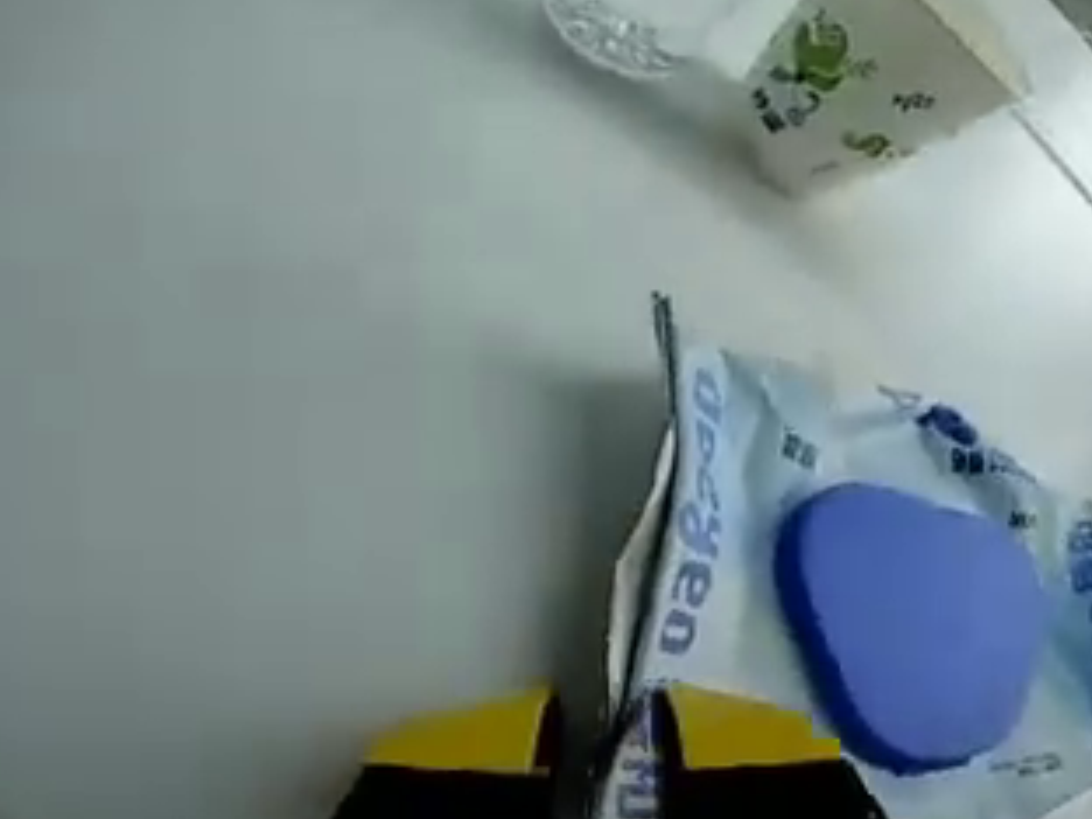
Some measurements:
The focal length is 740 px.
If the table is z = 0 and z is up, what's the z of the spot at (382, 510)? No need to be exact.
It's 0cm up.
